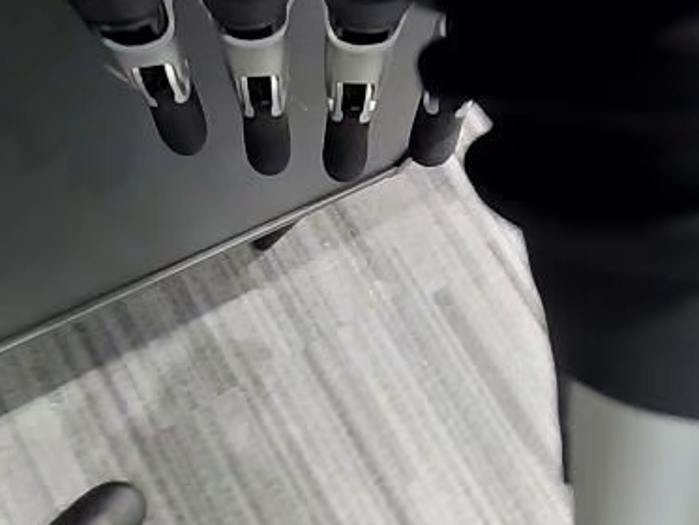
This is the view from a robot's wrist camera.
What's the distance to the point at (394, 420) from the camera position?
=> About 68.9 centimetres from the camera.
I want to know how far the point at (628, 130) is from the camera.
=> Depth: 5.7 centimetres.
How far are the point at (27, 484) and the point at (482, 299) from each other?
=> About 57.0 centimetres.
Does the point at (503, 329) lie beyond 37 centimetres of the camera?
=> yes
